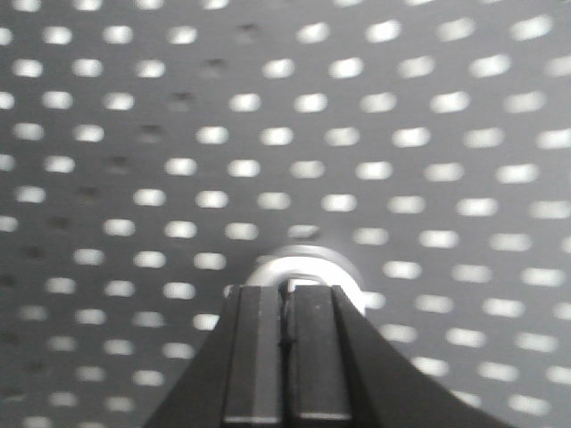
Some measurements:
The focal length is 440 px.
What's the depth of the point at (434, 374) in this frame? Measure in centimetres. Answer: It's about 16.2 centimetres away.
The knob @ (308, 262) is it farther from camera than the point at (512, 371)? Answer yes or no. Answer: No
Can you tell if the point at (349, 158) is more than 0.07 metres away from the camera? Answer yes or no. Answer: Yes
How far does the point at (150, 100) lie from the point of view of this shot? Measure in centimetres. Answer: I'd estimate 15.9 centimetres.
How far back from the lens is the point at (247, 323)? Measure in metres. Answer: 0.094 metres or so.
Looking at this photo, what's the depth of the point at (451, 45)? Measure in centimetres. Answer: Around 14.4 centimetres.
